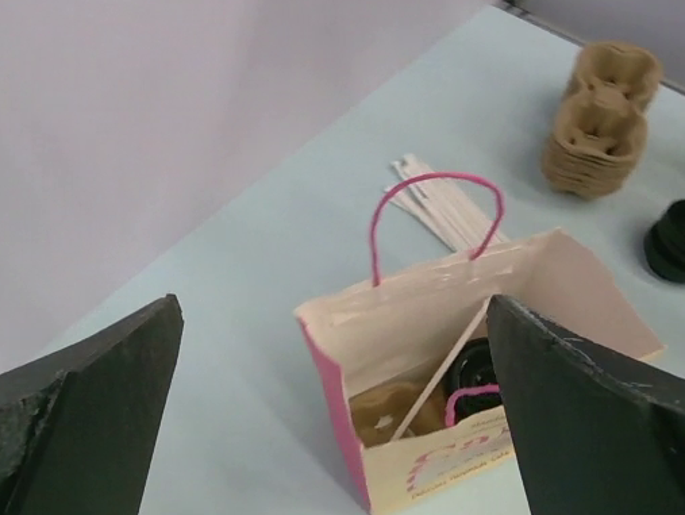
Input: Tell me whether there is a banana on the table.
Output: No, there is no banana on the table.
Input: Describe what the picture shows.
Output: Two dark gripper fingers frame an open paper bag with pink handles on a pale tabletop, with white sticks, stacked brown pulp holders and a black round item nearby.
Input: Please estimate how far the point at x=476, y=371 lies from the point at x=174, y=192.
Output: About 16.7 in.
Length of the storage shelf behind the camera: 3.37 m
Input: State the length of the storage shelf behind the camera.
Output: The storage shelf behind the camera is 3.37 m long.
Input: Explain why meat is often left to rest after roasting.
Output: Resting lets the juices settle so that less runs out when the meat is sliced.
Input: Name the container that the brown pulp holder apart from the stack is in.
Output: The open paper bag
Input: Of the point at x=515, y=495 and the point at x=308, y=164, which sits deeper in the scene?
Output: It's the point at x=308, y=164.
